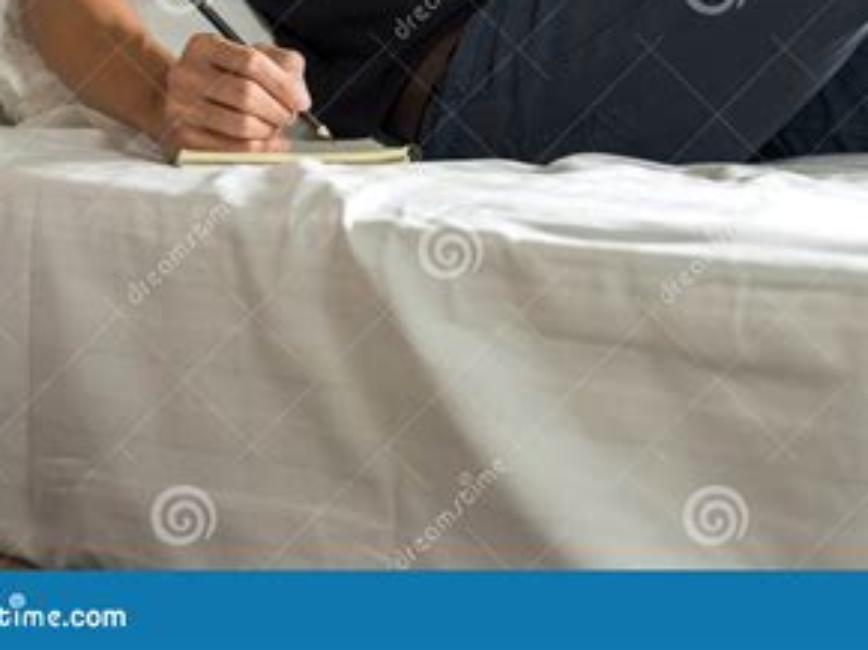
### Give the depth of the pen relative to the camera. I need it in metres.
2.65 meters

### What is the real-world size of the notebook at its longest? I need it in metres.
0.19 meters

